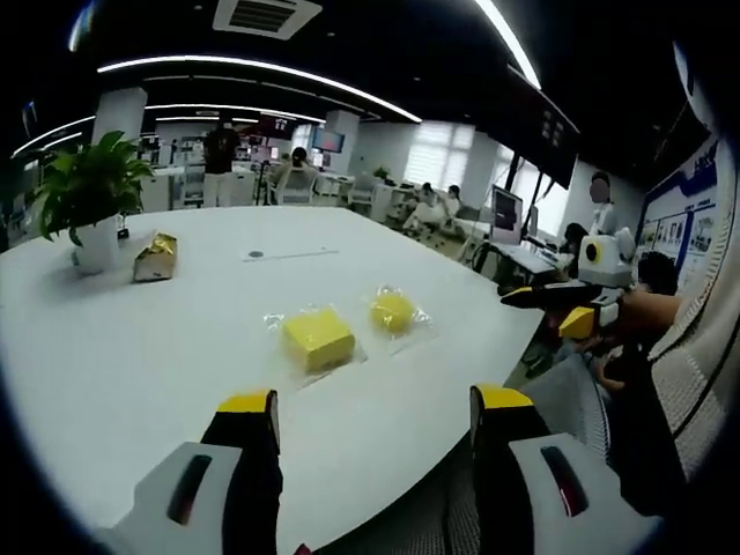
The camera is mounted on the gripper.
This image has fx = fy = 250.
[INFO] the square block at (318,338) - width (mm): 91
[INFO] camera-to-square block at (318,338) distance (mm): 320
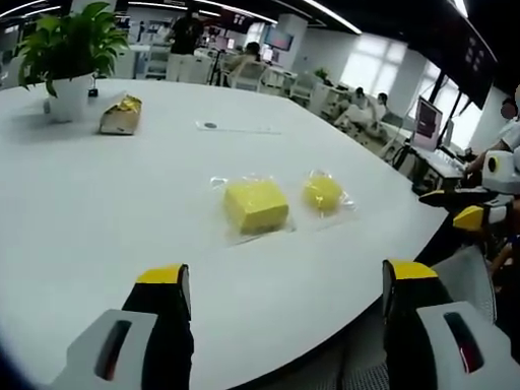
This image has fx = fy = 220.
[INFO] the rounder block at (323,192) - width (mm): 79
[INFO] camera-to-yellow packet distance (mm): 391
